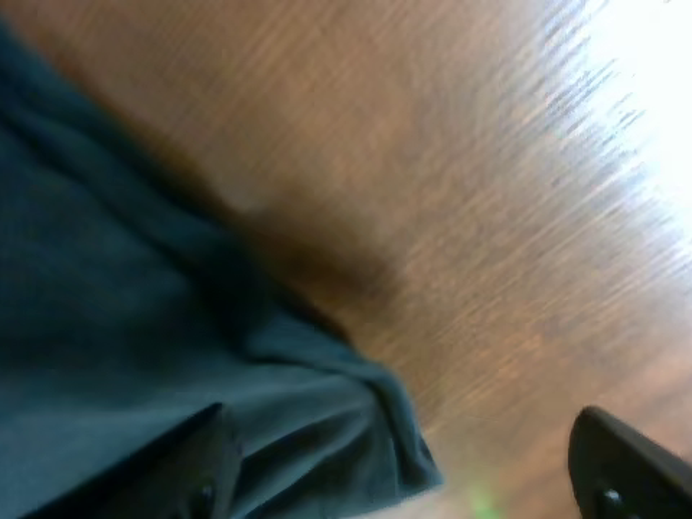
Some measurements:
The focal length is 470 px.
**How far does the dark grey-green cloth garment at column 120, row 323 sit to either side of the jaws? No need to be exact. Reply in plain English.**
With respect to the gripper tips, the lateral displacement of the dark grey-green cloth garment at column 120, row 323 is 3 inches left.

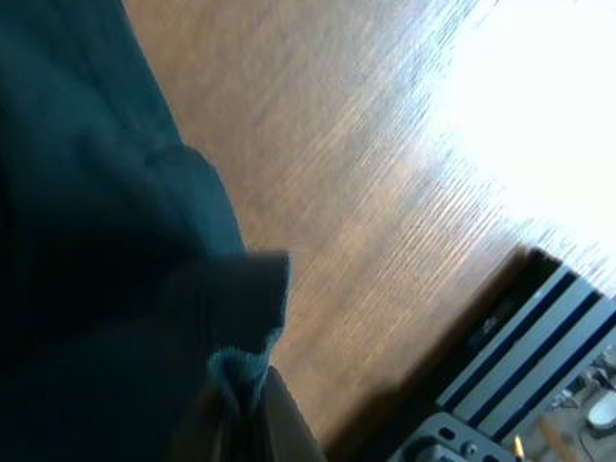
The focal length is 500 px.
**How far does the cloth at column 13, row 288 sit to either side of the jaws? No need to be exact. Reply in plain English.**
With respect to the gripper tips, the lateral displacement of the cloth at column 13, row 288 is 5 inches left.

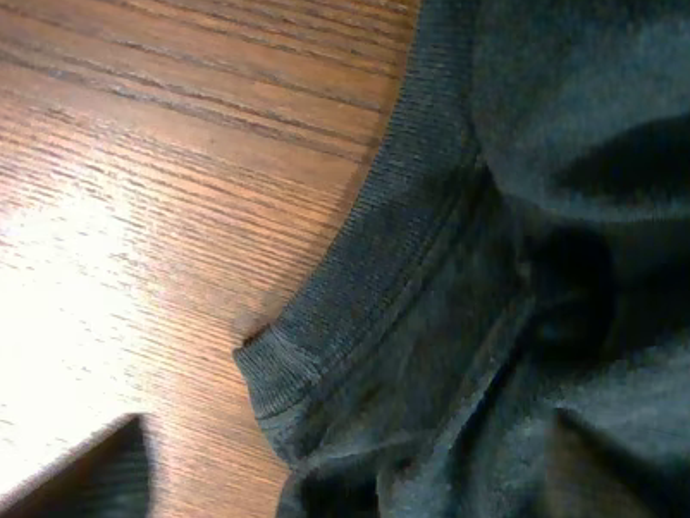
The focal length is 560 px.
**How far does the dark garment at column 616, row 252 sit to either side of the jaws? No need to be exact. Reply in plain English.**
With respect to the gripper tips, the lateral displacement of the dark garment at column 616, row 252 is 2 inches right.

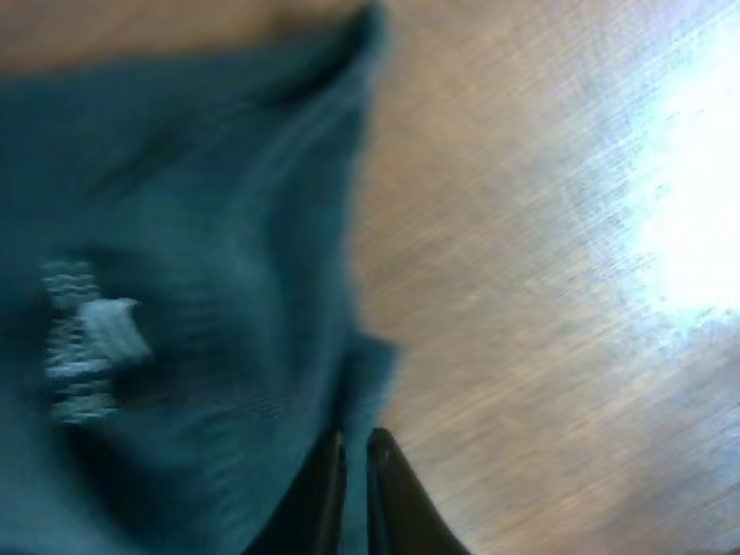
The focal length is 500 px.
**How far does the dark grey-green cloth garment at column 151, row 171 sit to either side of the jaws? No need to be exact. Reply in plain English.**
With respect to the gripper tips, the lateral displacement of the dark grey-green cloth garment at column 151, row 171 is 3 inches left.

